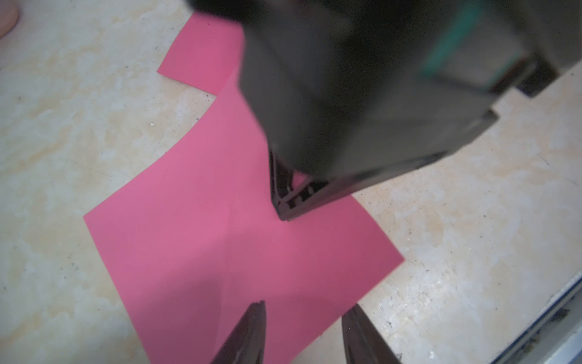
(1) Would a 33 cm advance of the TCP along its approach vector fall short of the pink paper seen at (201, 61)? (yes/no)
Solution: no
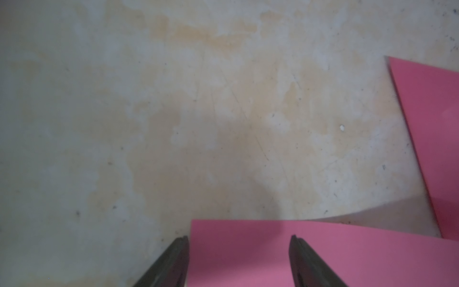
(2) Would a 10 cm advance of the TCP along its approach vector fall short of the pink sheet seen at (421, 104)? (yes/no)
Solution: no
